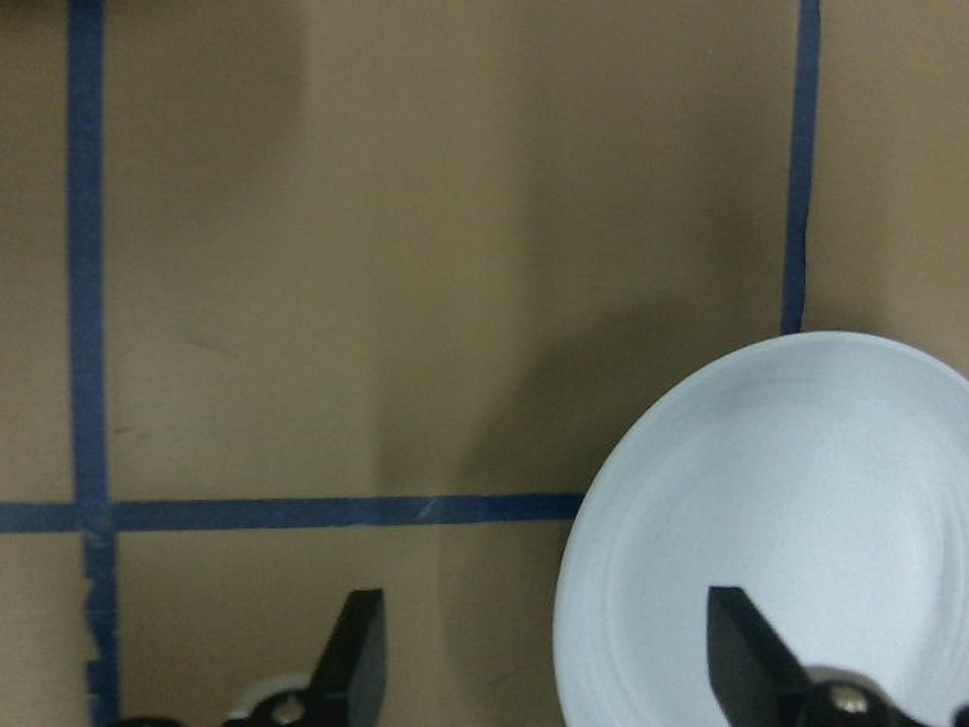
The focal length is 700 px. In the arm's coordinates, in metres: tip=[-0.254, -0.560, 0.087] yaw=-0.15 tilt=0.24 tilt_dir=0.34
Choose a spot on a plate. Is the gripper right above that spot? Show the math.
Plate: at (788, 515)
Going straight down, the gripper lands at: (473, 530)
Gap right in the image: about 0.123 m
Gap up in the image: about -0.002 m
Image right, in the arm's axes = (cos(yaw), sin(yaw)) = (cos(-0.15), sin(-0.15)) = (0.989, -0.149)
Image up, in the arm's axes = (-sin(yaw), cos(yaw)) = (0.149, 0.989)
Move = gap right * image right + gap up * image up = 0.123 * (0.989, -0.149) + (-0.002) * (0.149, 0.989) = (0.121, -0.020) m
Target = tip + move = (-0.254, -0.560) + (0.121, -0.020) = (-0.133, -0.580) m
Distance to move = sqrt(0.121^2 + (-0.020)^2) = 0.123 m
Lined up (within 0.02 m)? 0.123 >= 0.02, so no
